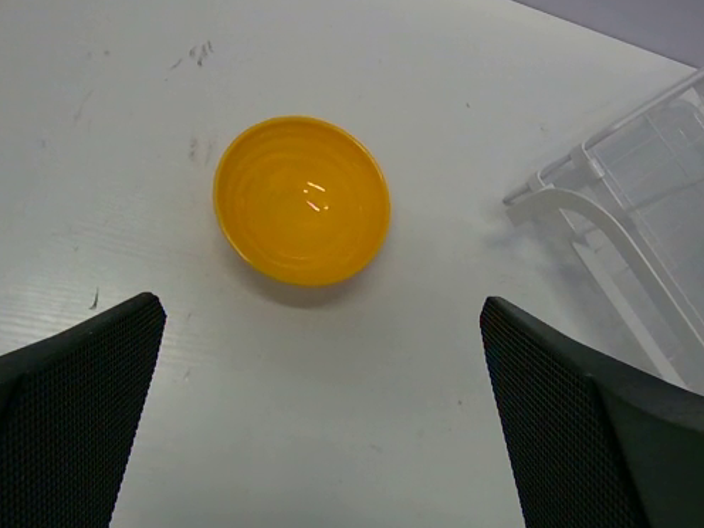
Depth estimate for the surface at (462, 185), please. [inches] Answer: 19.4in.
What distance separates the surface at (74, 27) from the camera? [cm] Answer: 41.7cm.
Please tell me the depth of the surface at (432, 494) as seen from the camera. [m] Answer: 0.413m.
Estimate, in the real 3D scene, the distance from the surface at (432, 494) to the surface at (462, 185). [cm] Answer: 25.5cm.
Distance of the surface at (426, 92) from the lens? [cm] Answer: 50.7cm.
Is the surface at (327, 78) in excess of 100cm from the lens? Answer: No.
